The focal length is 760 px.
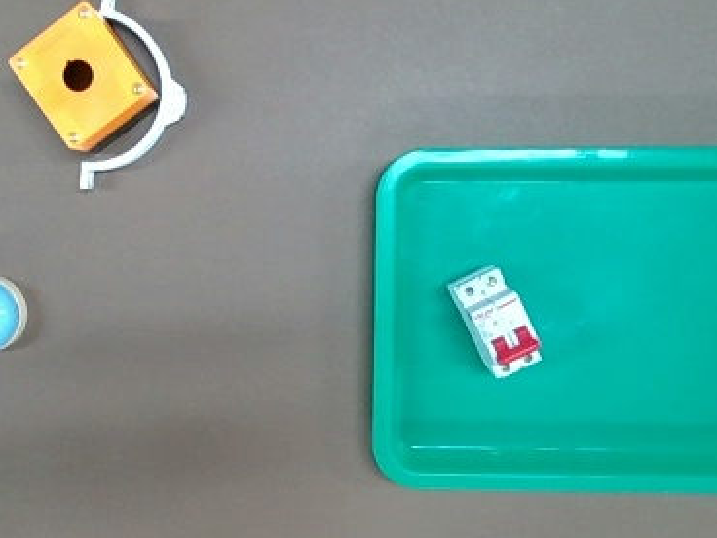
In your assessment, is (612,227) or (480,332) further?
(612,227)

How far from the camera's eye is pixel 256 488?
61.6 cm

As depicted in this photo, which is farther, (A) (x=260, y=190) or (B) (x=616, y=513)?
(B) (x=616, y=513)

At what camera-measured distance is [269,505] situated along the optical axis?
0.618 meters

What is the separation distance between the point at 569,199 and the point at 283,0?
0.267 meters

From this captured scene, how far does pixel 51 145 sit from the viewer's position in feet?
1.901

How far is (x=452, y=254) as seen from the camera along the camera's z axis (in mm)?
606

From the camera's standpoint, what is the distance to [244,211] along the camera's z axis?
0.594 metres

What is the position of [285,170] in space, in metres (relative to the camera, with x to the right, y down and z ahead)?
(-0.058, -0.077, 0.593)

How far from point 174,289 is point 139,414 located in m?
0.109

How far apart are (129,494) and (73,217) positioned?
23.6cm

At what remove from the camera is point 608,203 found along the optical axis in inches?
23.95

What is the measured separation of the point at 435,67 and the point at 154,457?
384mm

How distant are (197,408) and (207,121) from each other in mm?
231

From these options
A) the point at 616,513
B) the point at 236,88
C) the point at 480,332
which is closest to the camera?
the point at 480,332

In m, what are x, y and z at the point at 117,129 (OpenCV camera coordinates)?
(-0.186, -0.108, 0.572)

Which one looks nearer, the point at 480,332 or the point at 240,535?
the point at 480,332

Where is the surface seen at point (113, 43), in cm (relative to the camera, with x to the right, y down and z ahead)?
(-17.1, -15.7, 51.6)

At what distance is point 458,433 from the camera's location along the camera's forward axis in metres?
0.620

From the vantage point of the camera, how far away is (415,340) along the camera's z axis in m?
0.611

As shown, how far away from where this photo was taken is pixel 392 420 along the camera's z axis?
594 mm

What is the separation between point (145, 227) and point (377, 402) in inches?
9.05

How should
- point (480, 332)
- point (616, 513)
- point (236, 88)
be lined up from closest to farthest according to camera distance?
point (480, 332) < point (236, 88) < point (616, 513)
